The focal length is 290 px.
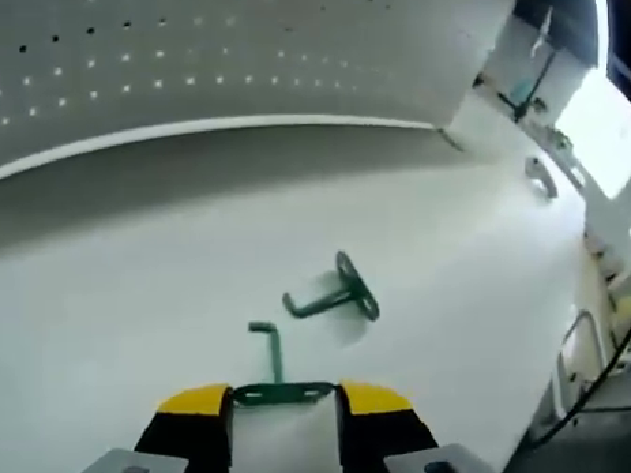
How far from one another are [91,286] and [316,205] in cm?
16.1

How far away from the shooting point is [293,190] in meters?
0.22

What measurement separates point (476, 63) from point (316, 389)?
509mm

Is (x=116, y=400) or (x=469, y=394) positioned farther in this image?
(x=469, y=394)

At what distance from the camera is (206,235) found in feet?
0.54

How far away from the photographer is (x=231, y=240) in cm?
16.9

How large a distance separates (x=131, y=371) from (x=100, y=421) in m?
0.03

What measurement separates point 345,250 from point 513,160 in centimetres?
68.0

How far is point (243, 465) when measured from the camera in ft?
0.31

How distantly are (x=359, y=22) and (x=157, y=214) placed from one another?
0.25 m

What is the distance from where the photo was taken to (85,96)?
0.14 metres

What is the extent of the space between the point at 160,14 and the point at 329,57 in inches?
6.36

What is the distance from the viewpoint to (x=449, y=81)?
36.7 centimetres

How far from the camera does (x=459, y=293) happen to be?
8.25 inches

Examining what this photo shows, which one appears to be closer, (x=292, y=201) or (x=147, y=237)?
(x=147, y=237)

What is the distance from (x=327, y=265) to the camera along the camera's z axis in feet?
0.60

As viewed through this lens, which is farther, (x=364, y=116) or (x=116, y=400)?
(x=364, y=116)

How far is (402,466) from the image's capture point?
5.0 centimetres

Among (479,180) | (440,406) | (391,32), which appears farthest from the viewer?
(479,180)

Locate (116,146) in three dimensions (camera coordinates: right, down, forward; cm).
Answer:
(-15.9, -7.7, 18.8)

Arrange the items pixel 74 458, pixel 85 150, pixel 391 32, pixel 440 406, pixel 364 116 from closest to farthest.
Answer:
pixel 74 458, pixel 440 406, pixel 85 150, pixel 391 32, pixel 364 116

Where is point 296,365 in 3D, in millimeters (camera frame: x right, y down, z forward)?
(-8, 64, 134)

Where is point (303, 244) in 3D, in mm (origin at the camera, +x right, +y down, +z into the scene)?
(-8, 5, 187)
